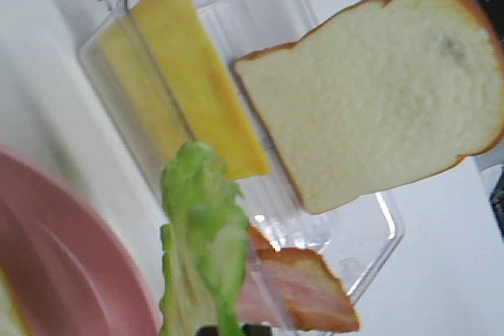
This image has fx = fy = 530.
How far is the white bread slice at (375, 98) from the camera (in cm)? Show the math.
Physical size ≈ 12.9 cm
Edge pixels: (276, 146), (497, 41)
Size in the image = sqrt((497 - 276)^2 + (146 - 41)^2) = 245 px
Distance from the camera = focal length * physical size / size in the image = 530 * 12.9 / 245 = 27.9 cm
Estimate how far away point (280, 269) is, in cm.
23.7
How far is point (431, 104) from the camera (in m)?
0.28
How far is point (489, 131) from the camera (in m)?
0.28
